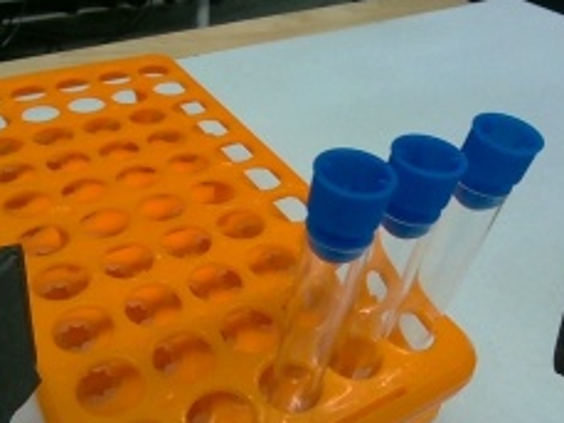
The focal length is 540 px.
The spot at [48, 379] vs the spot at [555, 33], which is nearer the lens? Answer in JSON. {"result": "spot at [48, 379]"}
Could you tell me how far apart the spot at [382, 205] and the spot at [434, 271] really are (inches)? Answer in JSON. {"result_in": 2.0}
Tell me the distance between the spot at [220, 242] and the spot at [48, 379]. (Unit: inches) Answer in JSON. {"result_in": 3.0}
Compare the spot at [434, 271] with the spot at [488, 387]: which one is closer to the camera? Answer in JSON. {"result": "spot at [434, 271]"}
